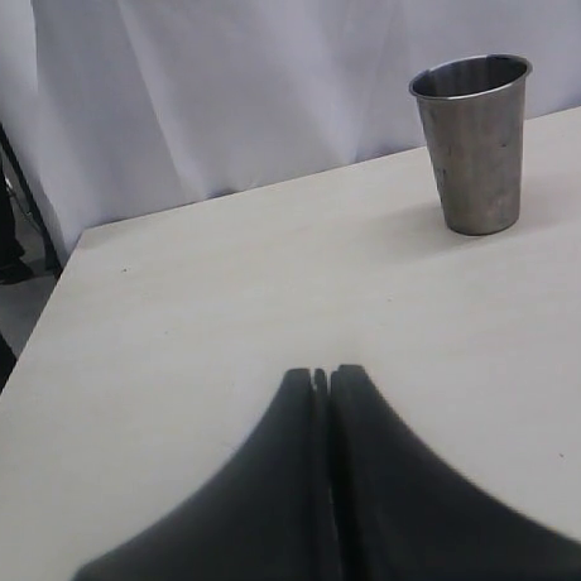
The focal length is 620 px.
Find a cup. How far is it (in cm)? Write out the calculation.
Position in the image: (475, 142)
Endpoints: (470, 58), (470, 235)
Span in pixels = 235 − 58 = 177 px
Physical span ≈ 14.3 cm
Distance = focal length × physical span / span in pixels = 620 × 14.3 / 177 = 50.1 cm
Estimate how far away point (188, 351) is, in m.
0.467
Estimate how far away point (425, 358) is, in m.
0.402
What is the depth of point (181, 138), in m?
0.651
